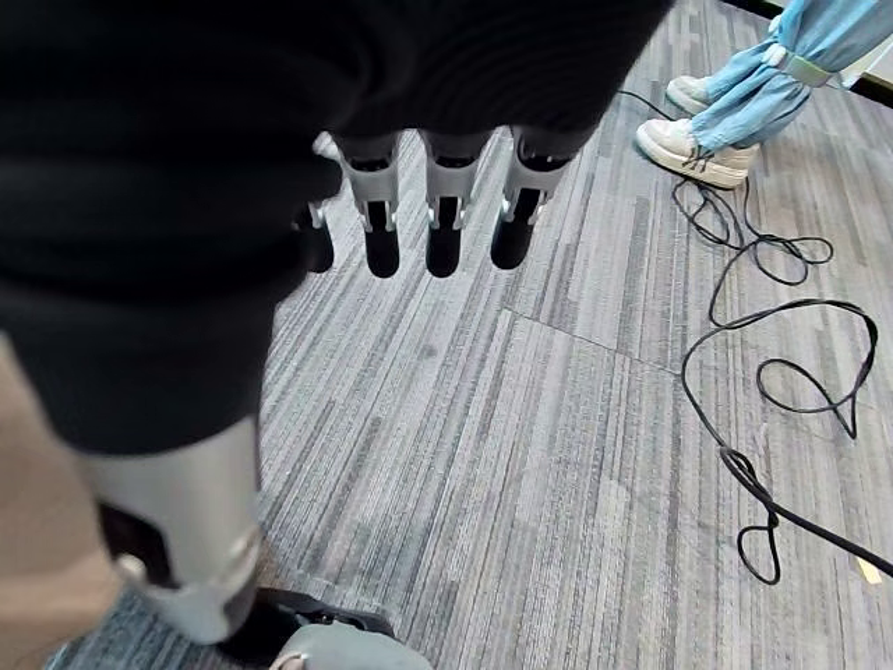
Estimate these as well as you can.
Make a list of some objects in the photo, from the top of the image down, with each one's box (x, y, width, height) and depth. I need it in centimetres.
white sneaker: [666, 75, 44, 41]; 5.2 cm
white sneaker: [636, 119, 123, 69]; 5.6 cm
black cable: [671, 177, 222, 408]; 5.7 cm

